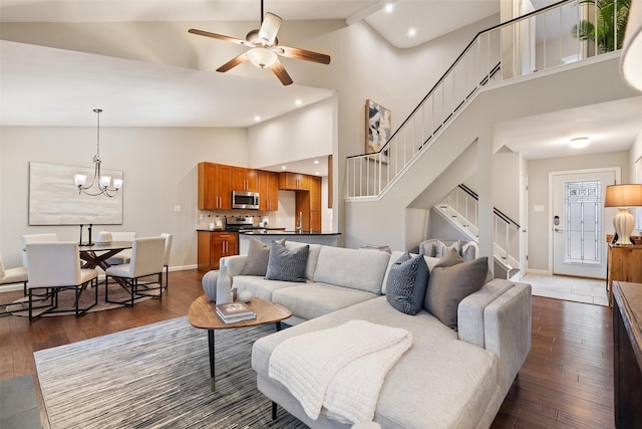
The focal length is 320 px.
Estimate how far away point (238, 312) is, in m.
2.158
